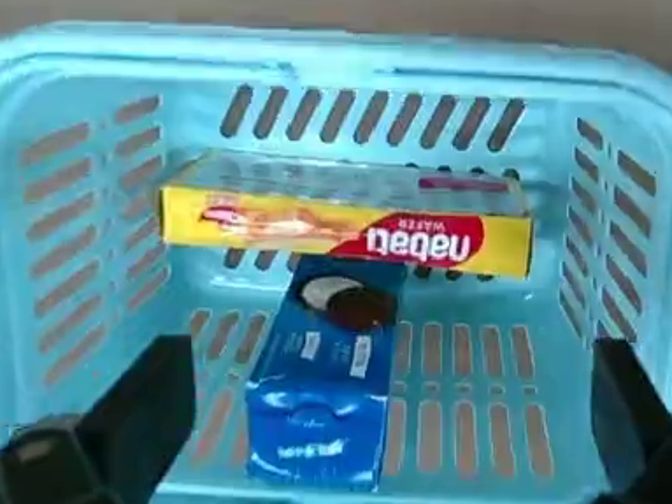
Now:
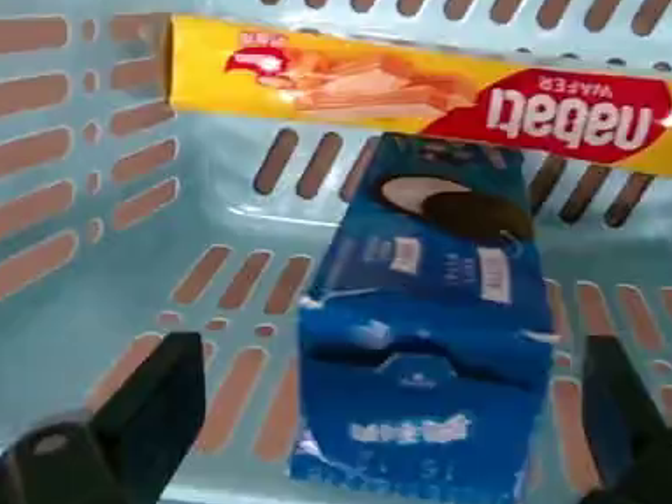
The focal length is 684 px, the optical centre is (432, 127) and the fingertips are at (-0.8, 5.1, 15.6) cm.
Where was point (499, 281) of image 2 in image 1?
[362, 361]
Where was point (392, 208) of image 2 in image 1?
[307, 306]
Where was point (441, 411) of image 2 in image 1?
[327, 439]
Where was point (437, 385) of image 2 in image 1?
[324, 425]
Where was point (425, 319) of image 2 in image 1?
[316, 390]
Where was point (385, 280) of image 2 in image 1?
[295, 365]
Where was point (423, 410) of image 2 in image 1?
[317, 439]
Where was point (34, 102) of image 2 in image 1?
[78, 250]
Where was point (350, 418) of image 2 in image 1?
[277, 445]
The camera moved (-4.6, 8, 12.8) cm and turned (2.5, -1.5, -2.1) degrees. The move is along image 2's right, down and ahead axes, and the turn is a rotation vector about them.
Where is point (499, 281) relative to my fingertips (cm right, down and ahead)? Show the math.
Same point in image 1: (362, 361)
Lens distortion: small
Without the rotation = (362, 361) rotated by (-2.5, 1.5, 2.1) degrees = (370, 392)
Disparity in x = 370 - 499 = -129 px
Pixels from centre = 370 - 432 = -62 px
Depth = (focal length · move right - pixels from centre · move ahead) / disparity = (684 · (-4.6) - (-62) · 12.8) / (-129) = (-3146.4 - (-793.6)) / (-129) = -2352.8 / (-129) = 18.2 cm
Right of the camera = (x - centre x) · depth / focal length = (499 - 432) · 18.2 / 684 = 1.8 cm
Down from the camera = (y - centre y) · depth / focal length = (281 - 127) · 18.2 / 684 = 4.1 cm
From the fingertips = (right, down, depth) - fingertips = (1.8, 4.1, 18.2) - (-0.8, 5.1, 15.6) = (2.6, -1.0, 2.6) cm
Would closing now pinch that exact spot? no
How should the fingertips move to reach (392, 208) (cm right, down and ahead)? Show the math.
Same point in image 1: (307, 306)
Lens distortion: small
Without the rotation = (307, 306) rotated by (-2.5, 1.5, 2.1) degrees = (317, 333)
Disparity in y = 333 - 208 = 125 px
Pixels from centre = 333 - 127 = 206 px
Depth = (focal length · move down - pixels from centre · move ahead) / disparity = (684 · 8 - 206 · 12.8) / 125 = (5472 - 2636.8) / 125 = 2835.2 / 125 = 22.7 cm
Right of the camera = (x - centre x) · depth / focal length = (392 - 432) · 22.7 / 684 = -1.3 cm
Down from the camera = (y - centre y) · depth / focal length = (208 - 127) · 22.7 / 684 = 2.7 cm
From the fingertips = (right, down, depth) - fingertips = (-1.3, 2.7, 22.7) - (-0.8, 5.1, 15.6) = (-0.5, -2.4, 7.1) cm
Would closing now pinch that exact spot? no
